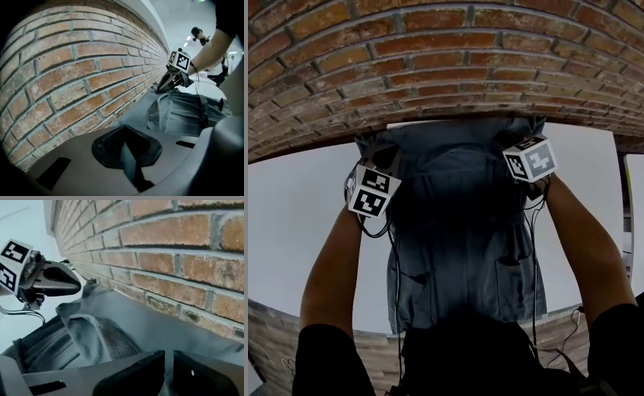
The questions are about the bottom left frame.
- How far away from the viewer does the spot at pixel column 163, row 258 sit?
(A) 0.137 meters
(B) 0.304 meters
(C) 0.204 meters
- (C) 0.204 meters
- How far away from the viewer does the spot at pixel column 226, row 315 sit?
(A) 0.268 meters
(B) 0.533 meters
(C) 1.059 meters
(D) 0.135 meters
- (D) 0.135 meters
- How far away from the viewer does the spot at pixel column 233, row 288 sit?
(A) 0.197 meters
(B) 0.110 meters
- (B) 0.110 meters
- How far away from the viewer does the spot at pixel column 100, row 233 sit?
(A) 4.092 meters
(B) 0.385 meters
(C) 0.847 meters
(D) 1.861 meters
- (B) 0.385 meters
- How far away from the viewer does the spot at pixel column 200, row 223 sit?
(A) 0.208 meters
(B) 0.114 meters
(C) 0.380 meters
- (B) 0.114 meters
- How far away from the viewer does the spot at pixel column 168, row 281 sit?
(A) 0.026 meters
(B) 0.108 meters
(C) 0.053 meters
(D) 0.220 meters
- (D) 0.220 meters
